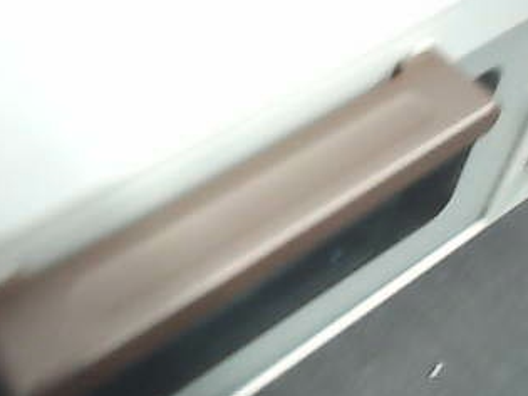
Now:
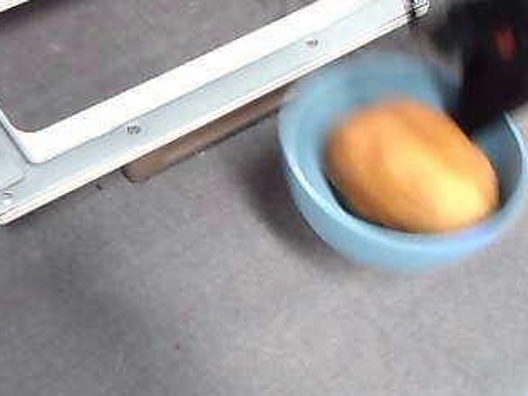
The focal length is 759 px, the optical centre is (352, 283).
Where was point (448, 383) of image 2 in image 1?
out of view
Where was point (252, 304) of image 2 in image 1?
out of view
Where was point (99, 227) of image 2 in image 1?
out of view
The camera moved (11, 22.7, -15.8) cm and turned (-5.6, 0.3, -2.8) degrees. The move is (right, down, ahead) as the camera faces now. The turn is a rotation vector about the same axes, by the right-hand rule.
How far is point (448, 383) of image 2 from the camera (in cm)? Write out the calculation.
In image 1: out of view, so can't triangulate
Depth by eye ≈ 42.9 cm
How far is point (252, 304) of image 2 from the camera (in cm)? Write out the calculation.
In image 1: out of view, so can't triangulate
Depth by eye ≈ 43.2 cm
